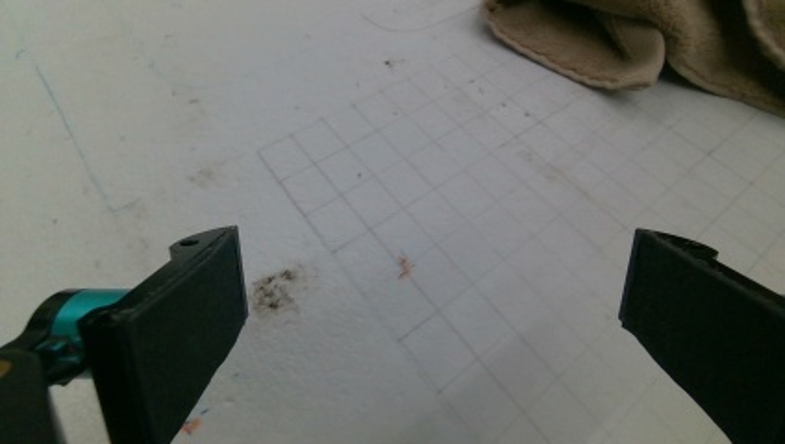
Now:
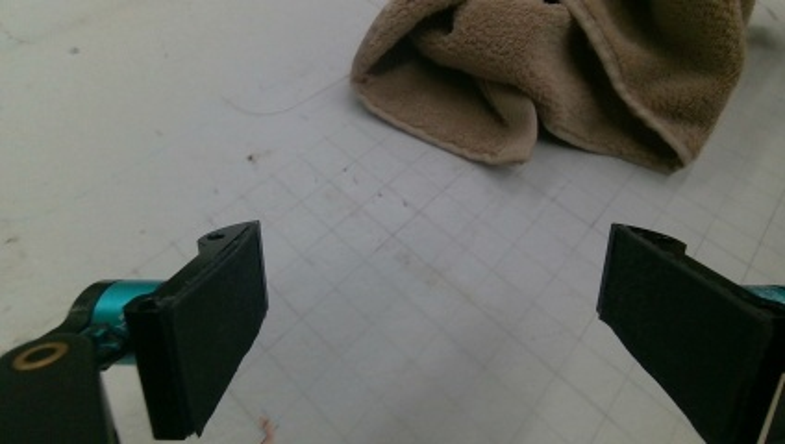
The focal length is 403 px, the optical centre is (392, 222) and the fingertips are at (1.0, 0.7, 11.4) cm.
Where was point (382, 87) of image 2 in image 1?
[508, 18]
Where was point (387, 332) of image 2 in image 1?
[511, 209]
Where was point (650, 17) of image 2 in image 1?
out of view
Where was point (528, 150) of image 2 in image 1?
[652, 75]
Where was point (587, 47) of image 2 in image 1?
out of view
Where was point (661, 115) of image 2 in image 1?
out of view
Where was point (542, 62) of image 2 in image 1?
out of view
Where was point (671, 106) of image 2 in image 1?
out of view
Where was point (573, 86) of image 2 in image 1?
[704, 21]
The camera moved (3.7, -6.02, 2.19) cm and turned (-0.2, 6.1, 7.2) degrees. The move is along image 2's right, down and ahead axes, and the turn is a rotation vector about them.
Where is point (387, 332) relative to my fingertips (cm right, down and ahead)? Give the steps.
In image 1: (511, 209)
Lens distortion: small
Corrected for the turn = (511, 209) rotated by (0.2, -6.1, -7.2) degrees = (463, 196)
Parallax in y = 196 - 332 = -136 px
Pixels from centre = 196 - 222 = -26 px
Depth = (focal length * move down - pixels from centre * move ahead) / parallax = (403 * (-6.02) - (-26) * 2.19) / (-136) = (-2426.06 - (-56.94)) / (-136) = -2369.12 / (-136) = 17.4 cm
Right of the camera = (x - centre x) * depth / focal length = (387 - 392) * 17.4 / 403 = -0.2 cm
Down from the camera = (y - centre y) * depth / focal length = (332 - 222) * 17.4 / 403 = 4.7 cm
From the fingertips = (right, down, depth) - fingertips = (-0.2, 4.7, 17.4) - (1.0, 0.7, 11.4) = (-1.2, 4.0, 6.0) cm
Between the fingers? no
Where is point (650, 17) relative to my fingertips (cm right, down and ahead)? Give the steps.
In image 1: out of view, so can't triangulate
Depth: about 22.2 cm
Right of the camera: about 14.4 cm
Down from the camera: about -11.4 cm
From the fingertips = (right, down, depth) - fingertips = (14.4, -11.4, 22.2) - (1.0, 0.7, 11.4) = (13.4, -12.1, 10.8) cm
Between the fingers? no
